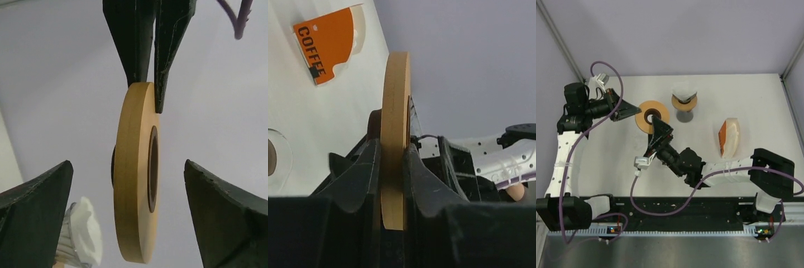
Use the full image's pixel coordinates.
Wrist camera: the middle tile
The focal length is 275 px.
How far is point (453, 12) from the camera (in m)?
0.827
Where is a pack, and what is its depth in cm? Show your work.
Pixel: (328, 43)
Edge pixels: (303, 55), (364, 35)
Apparent size = √((364 - 303)² + (55 - 35)²) = 64 px
Actual size ≈ 13.0 cm
Distance from the camera = focal length × actual size / apparent size = 275 × 13.0 / 64 = 55.9 cm
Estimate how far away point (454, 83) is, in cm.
93.4
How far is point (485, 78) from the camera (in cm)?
88.9
